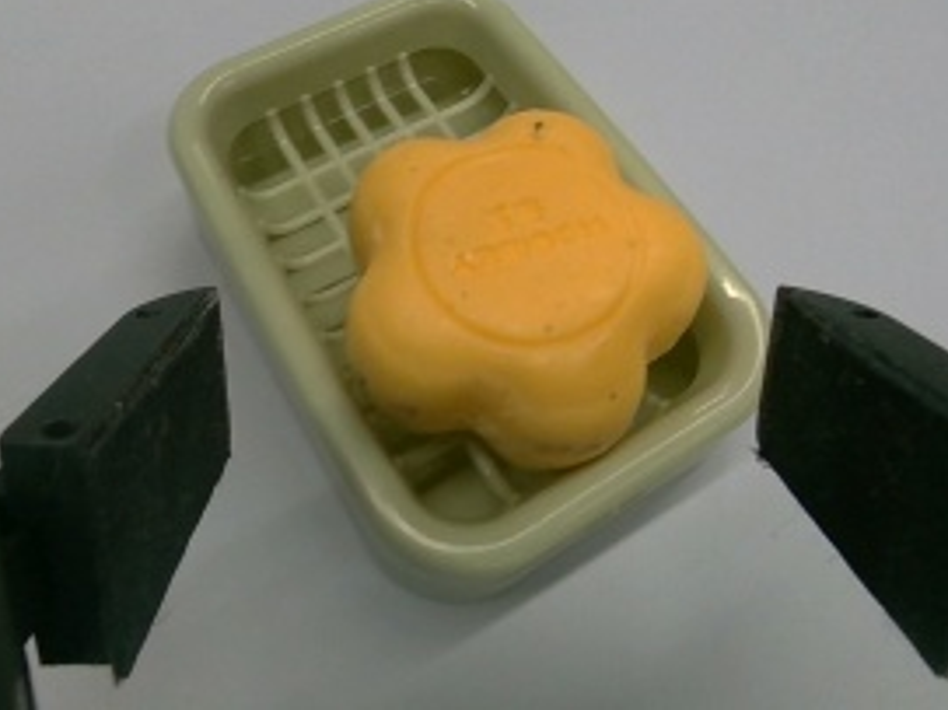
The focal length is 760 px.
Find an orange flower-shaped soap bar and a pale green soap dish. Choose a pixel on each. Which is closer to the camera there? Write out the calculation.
Orange flower-shaped soap bar: at (519, 292), depth ≈ 12.9 cm
Pale green soap dish: at (236, 110), depth ≈ 16.9 cm
Comparison: 12.9 < 16.9
Closer to the camera: orange flower-shaped soap bar
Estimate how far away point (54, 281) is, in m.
0.179
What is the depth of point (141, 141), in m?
0.197
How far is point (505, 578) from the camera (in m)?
0.126
